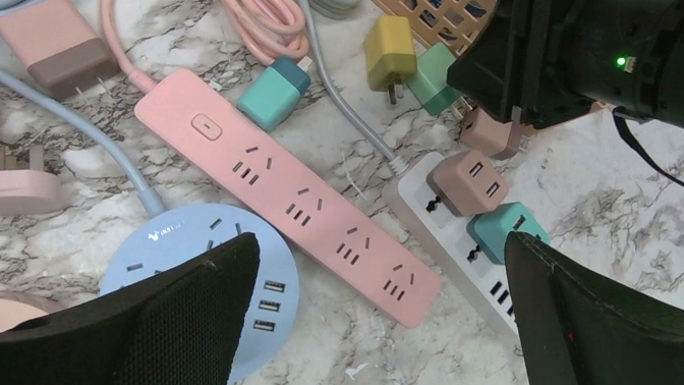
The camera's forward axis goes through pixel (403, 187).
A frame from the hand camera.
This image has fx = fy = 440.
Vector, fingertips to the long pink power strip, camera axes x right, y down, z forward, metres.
(-0.121, -0.060, 0.120)

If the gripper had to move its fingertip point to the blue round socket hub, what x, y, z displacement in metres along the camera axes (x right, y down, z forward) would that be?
(-0.122, 0.009, 0.107)

